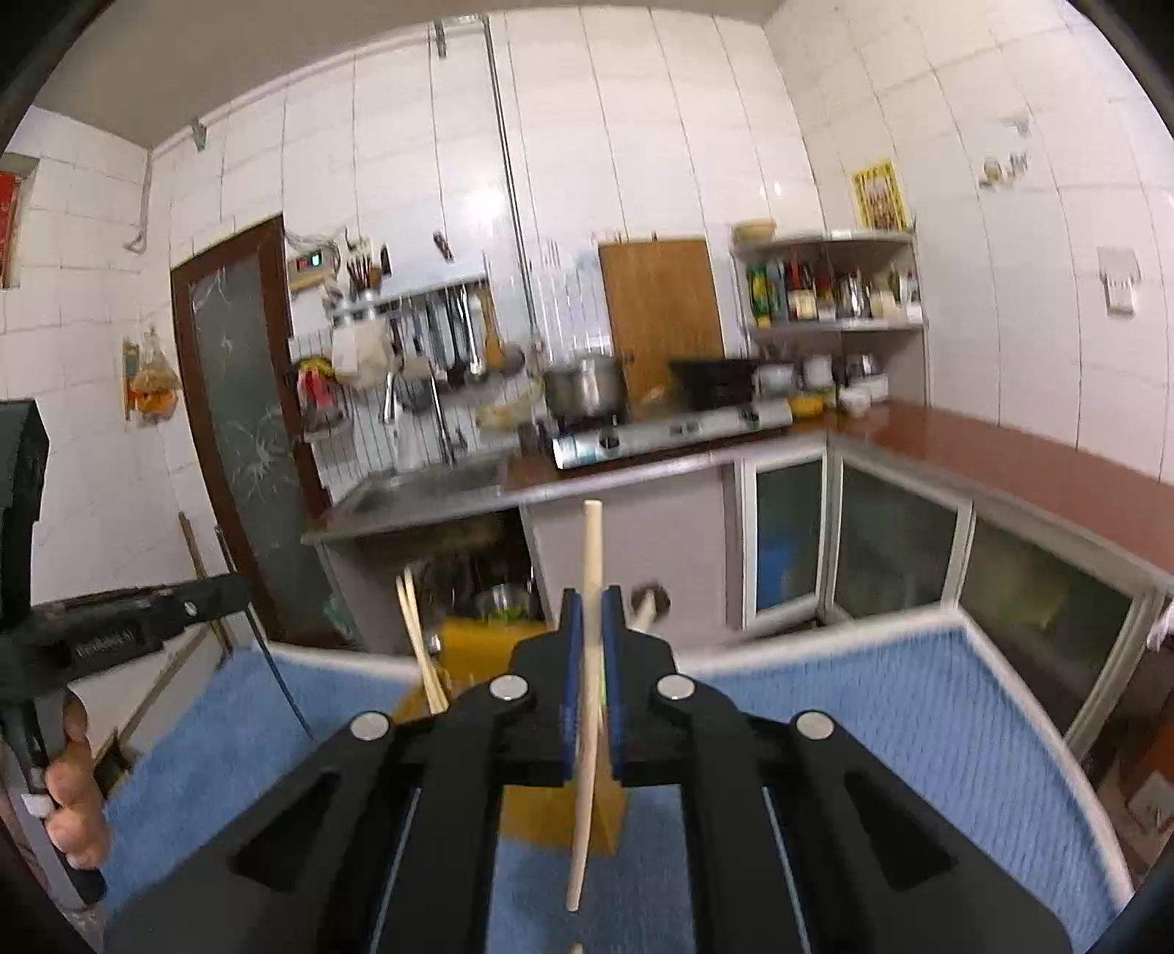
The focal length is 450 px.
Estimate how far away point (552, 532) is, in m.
1.173
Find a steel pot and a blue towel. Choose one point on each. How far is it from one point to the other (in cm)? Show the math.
Steel pot: at (588, 385), depth ≈ 123.6 cm
Blue towel: at (919, 700), depth ≈ 31.3 cm
Gap across the image ≈ 57.6 cm
Depth gap = 123.6 - 31.3 = 92.3 cm
Distance = sqrt(gap across the image^2 + depth gap^2) = sqrt(57.6^2 + 92.3^2) = 108.8 cm
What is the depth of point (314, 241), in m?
1.291
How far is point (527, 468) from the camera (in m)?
1.298
